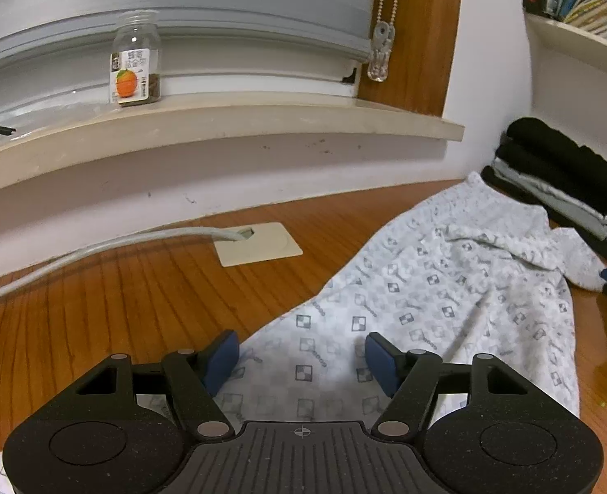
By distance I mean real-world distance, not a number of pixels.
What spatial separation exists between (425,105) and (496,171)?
1.156ft

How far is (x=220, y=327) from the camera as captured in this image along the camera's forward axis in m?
0.178

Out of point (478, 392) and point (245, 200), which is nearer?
point (478, 392)

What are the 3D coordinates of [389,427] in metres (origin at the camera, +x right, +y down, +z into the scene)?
(0.019, 0.040, 0.059)

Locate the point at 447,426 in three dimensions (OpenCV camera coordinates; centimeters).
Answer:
(3.3, 4.0, 5.5)

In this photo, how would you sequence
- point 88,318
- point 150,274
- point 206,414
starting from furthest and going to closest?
1. point 150,274
2. point 88,318
3. point 206,414

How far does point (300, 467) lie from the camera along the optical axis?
47 mm

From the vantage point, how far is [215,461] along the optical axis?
0.156 ft

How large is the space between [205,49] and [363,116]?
0.622 ft

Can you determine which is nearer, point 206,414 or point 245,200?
point 206,414

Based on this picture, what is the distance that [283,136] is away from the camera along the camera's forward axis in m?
0.297

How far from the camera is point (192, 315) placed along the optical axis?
7.16 inches

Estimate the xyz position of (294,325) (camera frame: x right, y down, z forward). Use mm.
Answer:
(-5, 44, 168)

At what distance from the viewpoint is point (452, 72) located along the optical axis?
15.21 inches

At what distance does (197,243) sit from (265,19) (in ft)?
0.840

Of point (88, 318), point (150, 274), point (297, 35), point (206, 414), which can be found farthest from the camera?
point (297, 35)

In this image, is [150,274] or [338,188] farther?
[338,188]

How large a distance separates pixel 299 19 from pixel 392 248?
0.290 meters

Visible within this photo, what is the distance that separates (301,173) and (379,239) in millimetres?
123

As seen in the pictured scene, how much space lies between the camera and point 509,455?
0.042 m

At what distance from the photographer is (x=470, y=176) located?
1.733ft

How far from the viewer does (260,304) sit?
0.199 m

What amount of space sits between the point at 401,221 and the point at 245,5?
290 mm
